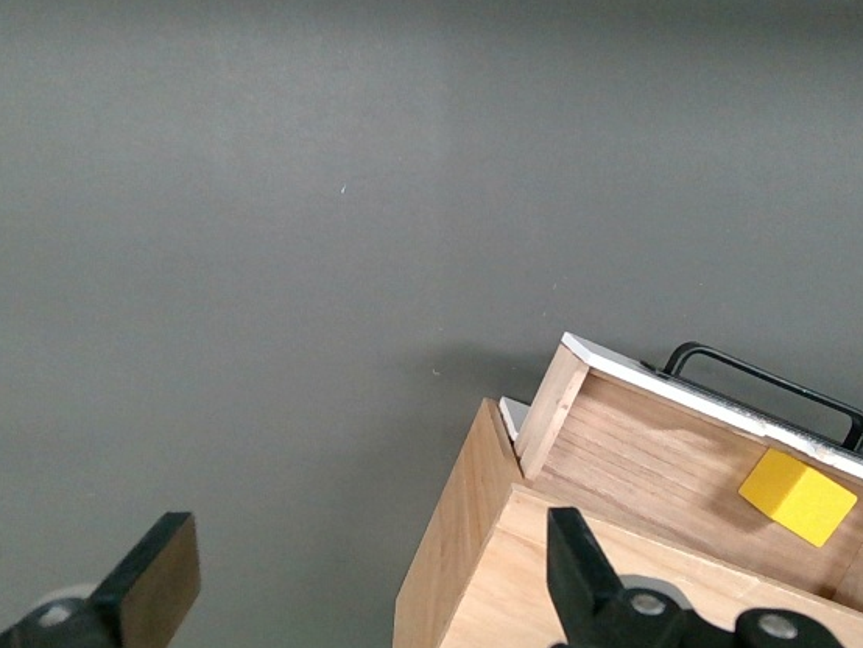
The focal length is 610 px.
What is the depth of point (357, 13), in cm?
56.2
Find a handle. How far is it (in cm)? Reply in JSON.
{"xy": [690, 349], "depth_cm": 46.6}
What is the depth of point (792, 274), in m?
0.60
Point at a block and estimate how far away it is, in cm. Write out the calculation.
Position in the image: (784, 486)
Opposite edges: (780, 523), (814, 468)
Size in pixels = sqrt((814 - 780)^2 + (523 - 468)^2) = 65 px
Real size ≈ 4.9 cm
Distance from the camera = focal length * real size / size in pixels = 610 * 4.9 / 65 = 46.0 cm
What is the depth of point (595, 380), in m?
0.49
